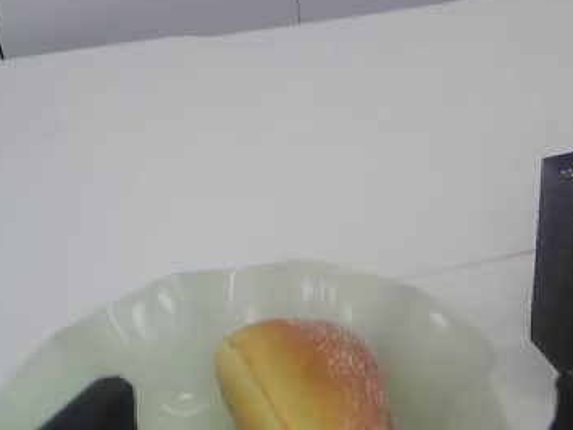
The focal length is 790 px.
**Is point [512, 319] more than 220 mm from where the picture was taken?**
yep

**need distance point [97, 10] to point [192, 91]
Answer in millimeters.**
284 mm

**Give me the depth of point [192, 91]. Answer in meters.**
0.832 m

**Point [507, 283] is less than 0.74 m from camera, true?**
yep

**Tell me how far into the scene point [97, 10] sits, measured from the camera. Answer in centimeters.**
103.8 cm

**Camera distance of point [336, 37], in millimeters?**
943 mm

